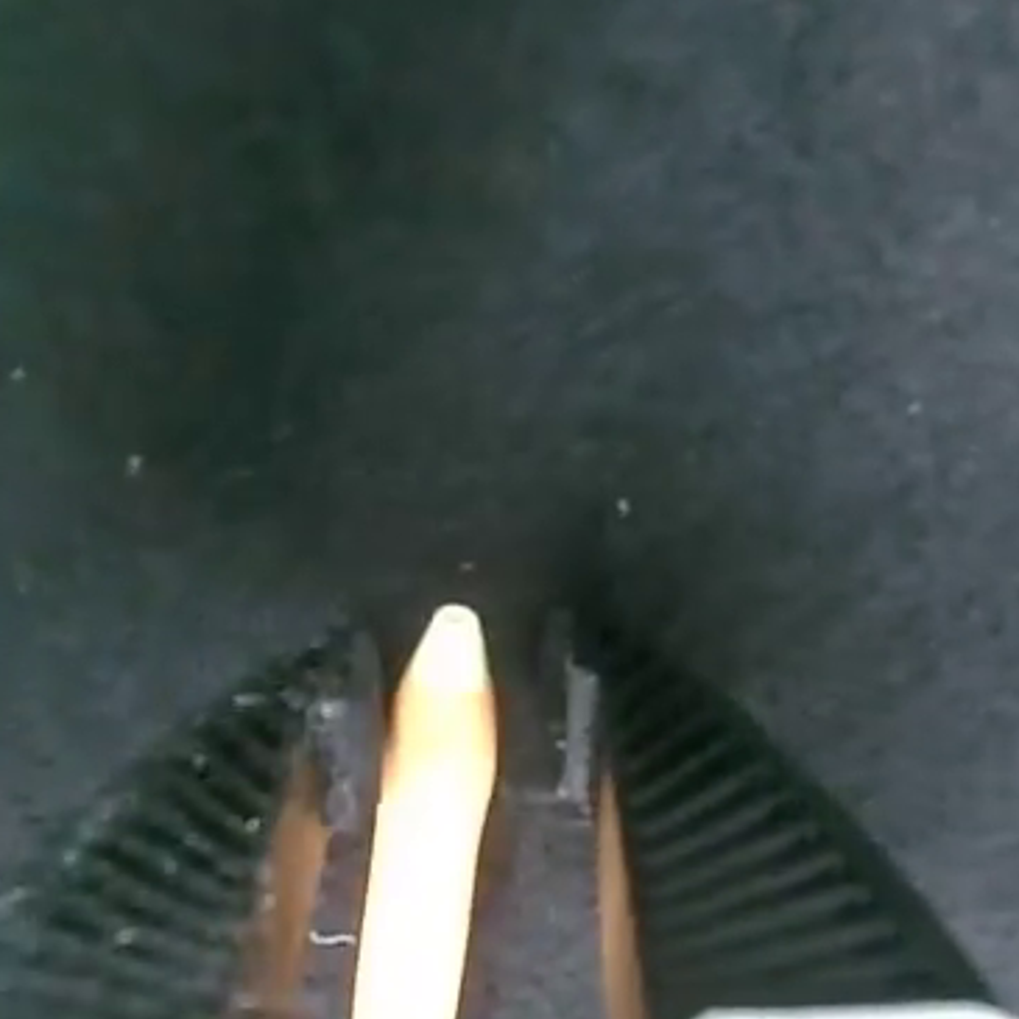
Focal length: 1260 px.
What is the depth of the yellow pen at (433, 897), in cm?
13.1
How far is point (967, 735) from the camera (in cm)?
12.3
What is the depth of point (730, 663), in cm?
12.1
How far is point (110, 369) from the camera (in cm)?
10.9
